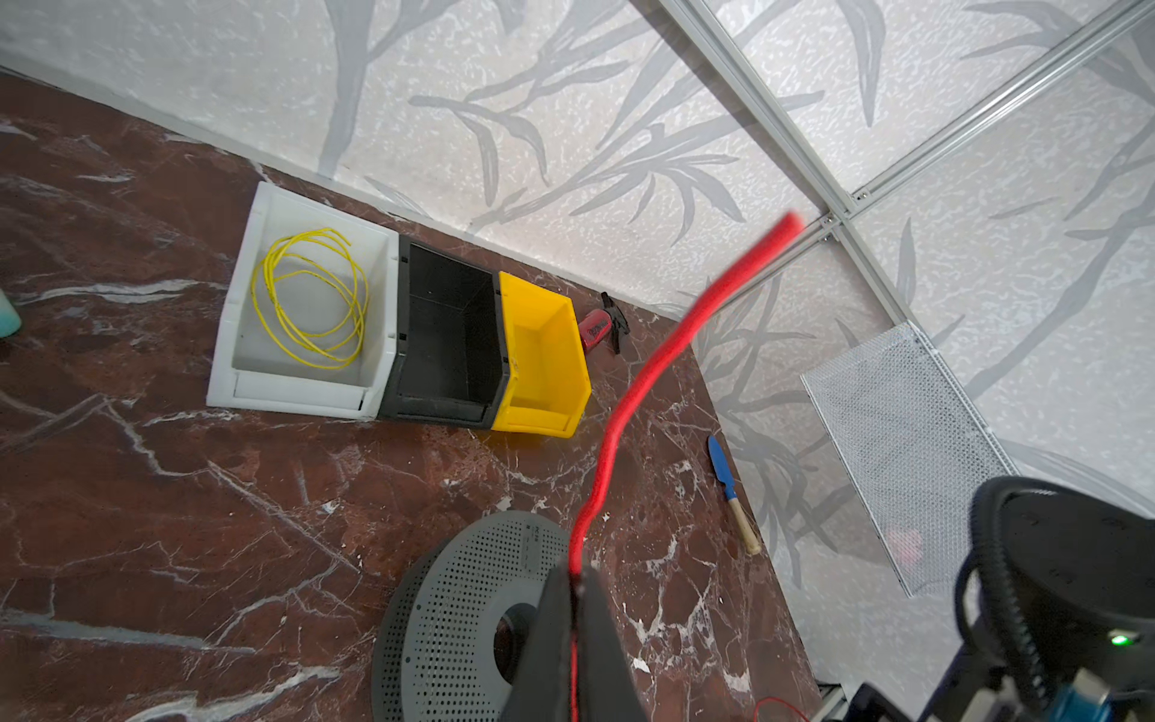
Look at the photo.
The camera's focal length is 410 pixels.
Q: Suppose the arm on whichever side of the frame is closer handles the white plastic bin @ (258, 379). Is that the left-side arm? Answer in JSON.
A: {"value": "yes"}
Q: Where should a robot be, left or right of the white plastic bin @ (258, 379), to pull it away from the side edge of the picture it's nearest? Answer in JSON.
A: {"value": "right"}
